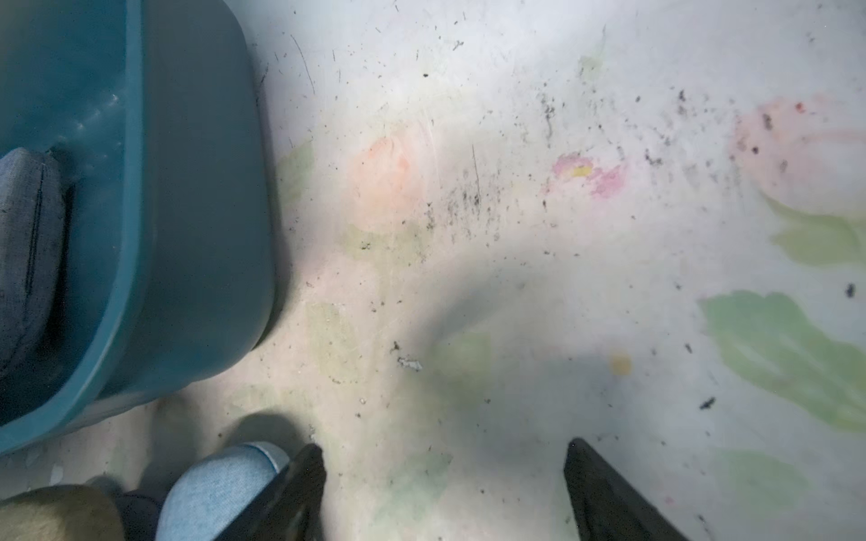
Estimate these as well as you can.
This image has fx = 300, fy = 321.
| required lateral move for the teal tub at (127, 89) | left |
| approach-axis distance from the gripper tips to the teal tub | 0.05 m |
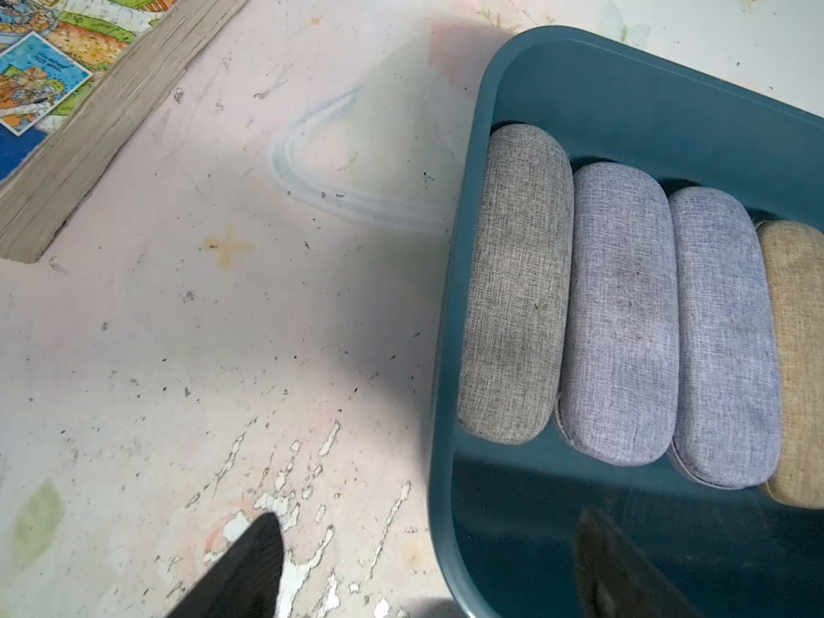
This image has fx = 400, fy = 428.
| required lateral move for the book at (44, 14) | left |
| approach-axis distance from the gripper tips to the book | 0.15 m |
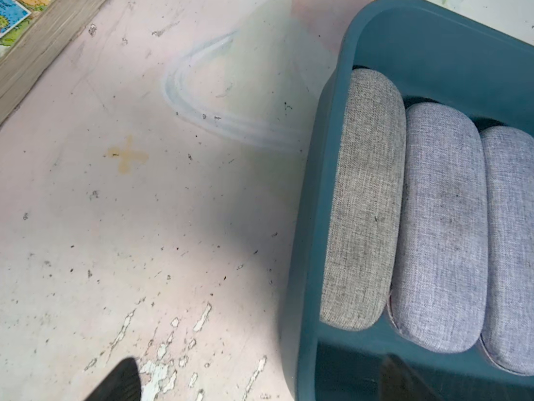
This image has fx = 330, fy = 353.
| required lateral move for the dark teal storage box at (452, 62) | right |
| approach-axis distance from the gripper tips to the dark teal storage box | 0.17 m |
